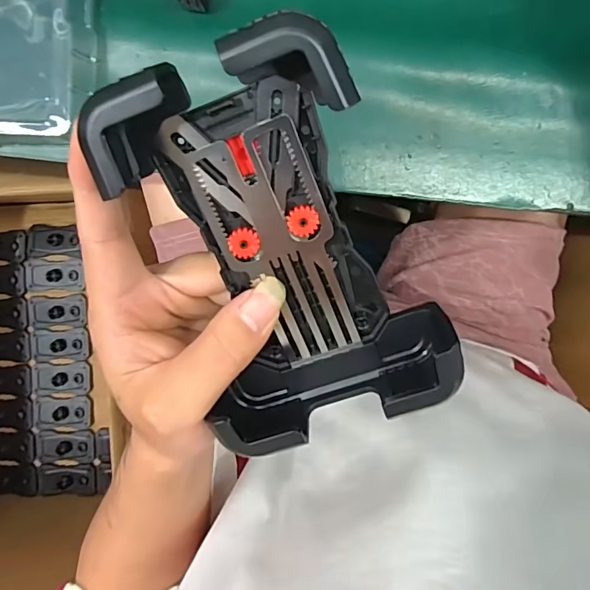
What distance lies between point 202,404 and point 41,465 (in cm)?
89.8

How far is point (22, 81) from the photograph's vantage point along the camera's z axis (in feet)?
1.17

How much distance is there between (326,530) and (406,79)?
291 millimetres

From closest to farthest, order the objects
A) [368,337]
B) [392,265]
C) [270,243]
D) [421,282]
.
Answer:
[270,243]
[368,337]
[421,282]
[392,265]

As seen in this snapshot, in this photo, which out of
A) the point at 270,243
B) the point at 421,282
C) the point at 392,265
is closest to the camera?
the point at 270,243

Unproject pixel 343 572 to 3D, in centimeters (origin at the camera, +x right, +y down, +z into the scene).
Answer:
(2.3, 13.4, 25.5)

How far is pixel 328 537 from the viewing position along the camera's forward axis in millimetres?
279

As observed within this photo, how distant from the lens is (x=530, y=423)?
1.052 feet

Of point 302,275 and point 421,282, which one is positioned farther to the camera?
point 421,282

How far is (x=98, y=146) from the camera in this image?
5.08 inches

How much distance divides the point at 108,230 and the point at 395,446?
23.7 centimetres

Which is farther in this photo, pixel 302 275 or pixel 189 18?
pixel 189 18

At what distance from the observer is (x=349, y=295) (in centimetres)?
19.1

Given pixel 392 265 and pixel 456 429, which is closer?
pixel 456 429

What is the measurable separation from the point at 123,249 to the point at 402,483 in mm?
217

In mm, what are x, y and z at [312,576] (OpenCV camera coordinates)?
(8, 139, 261)

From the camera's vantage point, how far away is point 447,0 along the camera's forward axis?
1.007ft

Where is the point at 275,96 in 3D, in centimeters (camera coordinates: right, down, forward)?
(-0.7, -7.0, 15.3)

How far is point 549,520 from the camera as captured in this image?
0.26 metres

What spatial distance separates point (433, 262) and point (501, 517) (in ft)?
1.01

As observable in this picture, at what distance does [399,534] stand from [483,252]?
31.9cm

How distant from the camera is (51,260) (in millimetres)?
855

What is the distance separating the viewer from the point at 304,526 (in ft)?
0.97
